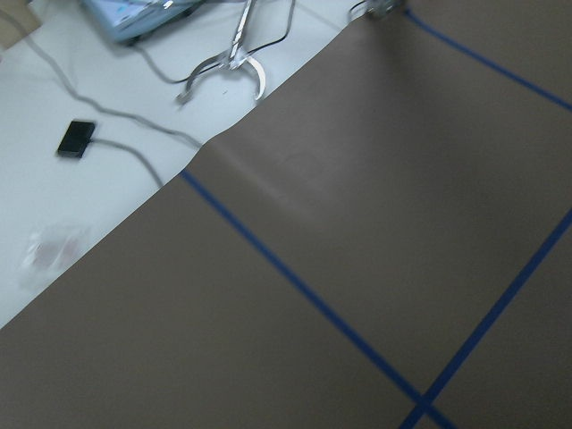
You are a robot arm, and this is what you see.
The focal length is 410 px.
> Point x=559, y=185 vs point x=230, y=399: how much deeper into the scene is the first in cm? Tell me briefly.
Just about 6.8 cm.
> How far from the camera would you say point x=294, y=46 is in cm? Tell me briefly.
Somewhere near 70.5 cm.
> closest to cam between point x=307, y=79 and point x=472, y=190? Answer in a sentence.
The closer one is point x=472, y=190.
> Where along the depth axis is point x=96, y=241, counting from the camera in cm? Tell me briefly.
56.7 cm, roughly.
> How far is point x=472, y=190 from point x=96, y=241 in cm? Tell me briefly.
49.0 cm
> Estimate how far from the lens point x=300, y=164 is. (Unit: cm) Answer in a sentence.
It's about 52.9 cm away.
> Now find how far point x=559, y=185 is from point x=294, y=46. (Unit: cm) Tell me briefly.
Roughly 45.4 cm.
